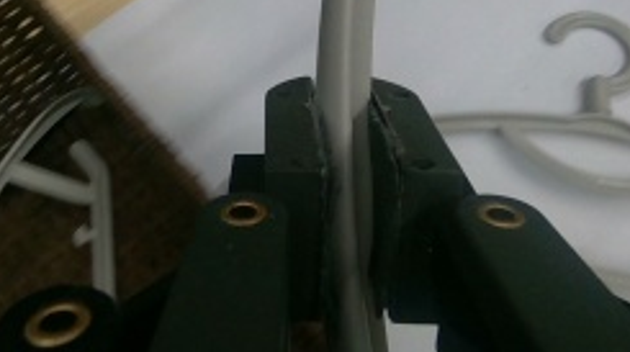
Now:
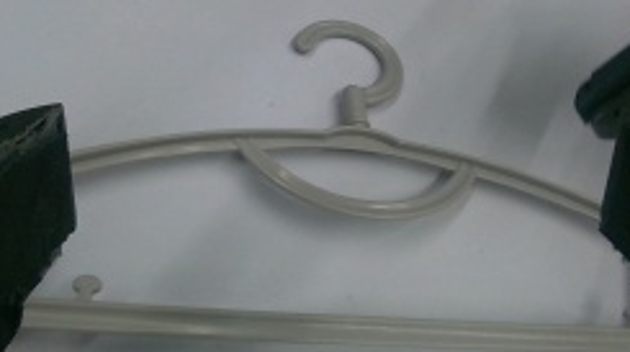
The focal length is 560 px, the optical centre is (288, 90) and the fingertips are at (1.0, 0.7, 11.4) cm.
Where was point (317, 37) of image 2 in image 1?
[567, 28]
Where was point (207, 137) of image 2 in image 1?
[471, 117]
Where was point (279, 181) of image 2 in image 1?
[528, 154]
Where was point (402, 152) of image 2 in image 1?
out of view
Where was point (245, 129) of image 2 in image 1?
[503, 112]
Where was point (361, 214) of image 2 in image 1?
[596, 187]
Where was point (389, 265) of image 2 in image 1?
[618, 230]
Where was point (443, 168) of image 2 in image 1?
out of view
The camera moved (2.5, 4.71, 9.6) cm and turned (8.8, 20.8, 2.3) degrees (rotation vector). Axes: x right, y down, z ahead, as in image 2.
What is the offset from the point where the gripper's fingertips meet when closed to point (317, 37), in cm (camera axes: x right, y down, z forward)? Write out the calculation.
In image 1: (567, 28)
Lens distortion: small
Without the rotation = (567, 28) rotated by (-8.8, -20.8, -2.3) degrees = (342, 111)
Shift in y = 111 − 37 = 74 px
Pixels from centre = 111 − 90 = 21 px
Depth = (focal length × move down − pixels from centre × move ahead) / shift = (560 × 4.71 − 21 × 9.6) / 74 = (2637.6 − 201.6) / 74 = 2436 / 74 = 32.9 cm
Right of the camera = (x − centre x) × depth / focal length = (317 − 288) × 32.9 / 560 = 1.7 cm
Down from the camera = (y − centre y) × depth / focal length = (37 − 90) × 32.9 / 560 = -3.1 cm
From the fingertips = (right, down, depth) − fingertips = (1.7, -3.1, 32.9) − (1.0, 0.7, 11.4) = (0.7, -3.8, 21.5) cm
Between the fingers? no
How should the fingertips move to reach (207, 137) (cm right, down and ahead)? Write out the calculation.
In image 1: (471, 117)
Lens distortion: small
Without the rotation = (471, 117) rotated by (-8.8, -20.8, -2.3) degrees = (265, 199)
Shift in y = 199 − 137 = 62 px
Pixels from centre = 199 − 90 = 109 px
Depth = (focal length × move down − pixels from centre × move ahead) / shift = (560 × 4.71 − 109 × 9.6) / 62 = (2637.6 − 1046.4) / 62 = 1591.2 / 62 = 25.7 cm
Right of the camera = (x − centre x) × depth / focal length = (207 − 288) × 25.7 / 560 = -3.7 cm
Down from the camera = (y − centre y) × depth / focal length = (137 − 90) × 25.7 / 560 = 2.2 cm
From the fingertips = (right, down, depth) − fingertips = (-3.7, 2.2, 25.7) − (1.0, 0.7, 11.4) = (-4.7, 1.5, 14.3) cm
Between the fingers? no
